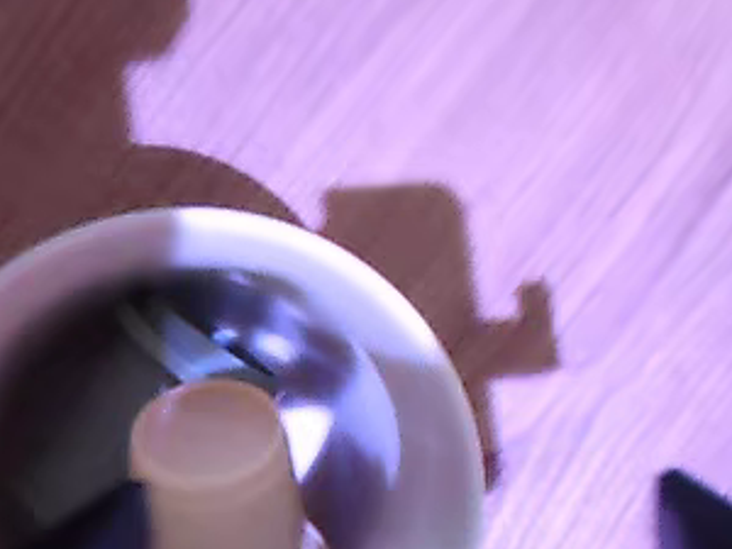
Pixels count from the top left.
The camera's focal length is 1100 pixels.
Operator: What's the depth of the spot at pixel x=477, y=401 in this frame?
Robot: Somewhere near 0.240 metres.
Operator: Find out if the spot at pixel x=403, y=269 is farther than 0.1 metres from the camera
Write 1 for yes and 0 for no.
Robot: 1
Operator: Which is closer: the spot at pixel x=3, y=313, the spot at pixel x=681, y=135?
Robot: The spot at pixel x=3, y=313 is nearer.
Operator: Please report the distance between the lens and the spot at pixel x=679, y=54.
Robot: About 0.259 metres.
Operator: What's the distance between the spot at pixel x=679, y=54 and the spot at pixel x=3, y=313?
Robot: They're about 0.173 metres apart.
Operator: how far away is the spot at pixel x=501, y=118 from the camera in this shot
Robot: Depth: 0.248 metres.
Operator: How far away does the spot at pixel x=142, y=89 sit from the point where this was shot?
Robot: Around 0.232 metres.
